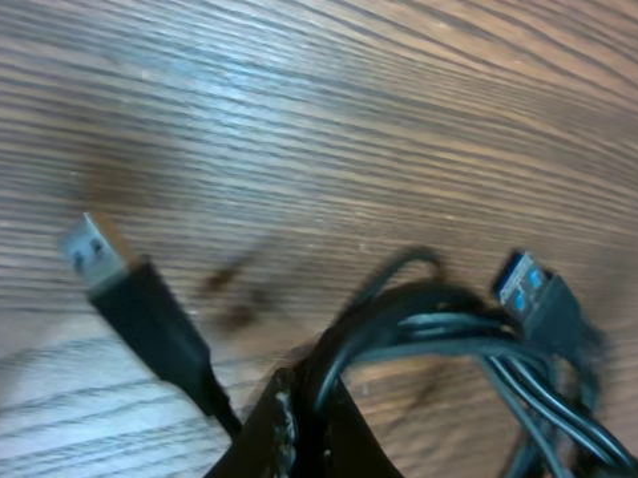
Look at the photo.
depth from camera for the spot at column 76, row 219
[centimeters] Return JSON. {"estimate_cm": 13.4}
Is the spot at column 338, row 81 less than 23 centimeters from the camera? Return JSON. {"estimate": true}
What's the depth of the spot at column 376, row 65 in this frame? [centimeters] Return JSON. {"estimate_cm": 16.1}
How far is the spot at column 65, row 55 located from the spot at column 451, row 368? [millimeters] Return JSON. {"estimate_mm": 194}
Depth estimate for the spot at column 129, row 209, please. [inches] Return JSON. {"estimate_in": 5.5}
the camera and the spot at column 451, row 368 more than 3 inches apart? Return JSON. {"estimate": true}
